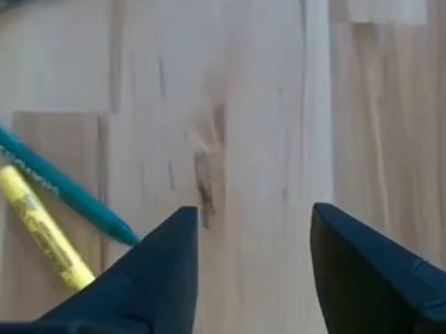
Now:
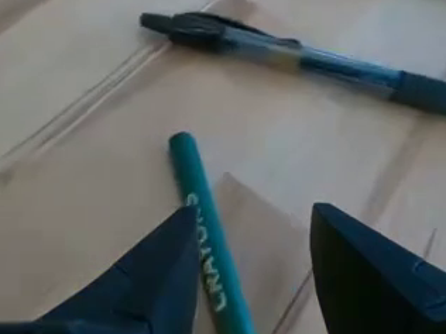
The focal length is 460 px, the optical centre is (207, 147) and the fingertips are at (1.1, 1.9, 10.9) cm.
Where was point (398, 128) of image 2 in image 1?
out of view
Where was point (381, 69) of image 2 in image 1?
out of view
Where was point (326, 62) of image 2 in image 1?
out of view
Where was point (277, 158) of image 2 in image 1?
[38, 78]
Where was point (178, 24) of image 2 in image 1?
out of view
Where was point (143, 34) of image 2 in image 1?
out of view
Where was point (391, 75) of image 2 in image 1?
out of view
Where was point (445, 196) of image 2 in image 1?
[156, 26]
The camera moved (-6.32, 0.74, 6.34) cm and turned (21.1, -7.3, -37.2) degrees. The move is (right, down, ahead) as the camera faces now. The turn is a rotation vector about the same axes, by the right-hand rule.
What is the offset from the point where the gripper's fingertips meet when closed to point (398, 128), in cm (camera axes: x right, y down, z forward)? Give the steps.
Same point in image 1: out of view, so can't triangulate
Estimated depth ≈ 16.4 cm
Right of the camera = (x - centre x) * depth / focal length = (398 - 207) * 16.4 / 460 = 6.8 cm
Down from the camera = (y - centre y) * depth / focal length = (128 - 147) * 16.4 / 460 = -0.7 cm
From the fingertips = (right, down, depth) - fingertips = (6.8, -0.7, 16.4) - (1.1, 1.9, 10.9) = (5.7, -2.6, 5.5) cm
If I closed now, would that point be between the fingertips? no
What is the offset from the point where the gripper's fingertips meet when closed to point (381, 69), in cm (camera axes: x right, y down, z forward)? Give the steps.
Same point in image 1: out of view, so can't triangulate
Estimated depth ≈ 16.2 cm
Right of the camera = (x - centre x) * depth / focal length = (381 - 207) * 16.2 / 460 = 6.1 cm
Down from the camera = (y - centre y) * depth / focal length = (69 - 147) * 16.2 / 460 = -2.7 cm
From the fingertips = (right, down, depth) - fingertips = (6.1, -2.7, 16.2) - (1.1, 1.9, 10.9) = (5.0, -4.6, 5.3) cm
If I closed now, would that point be between the fingertips? no
